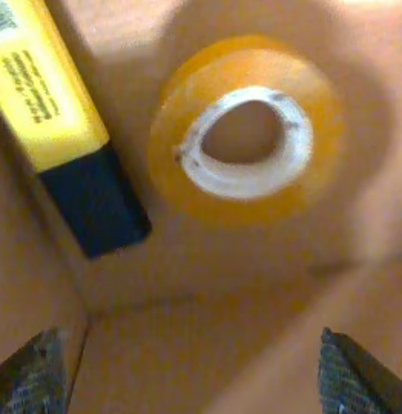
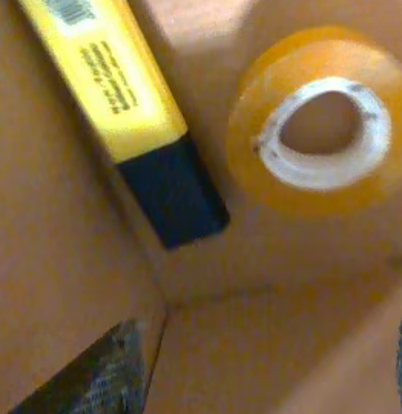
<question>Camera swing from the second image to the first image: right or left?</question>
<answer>Right</answer>
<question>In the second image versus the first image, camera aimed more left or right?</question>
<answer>Left</answer>
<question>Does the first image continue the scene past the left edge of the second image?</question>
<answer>No</answer>
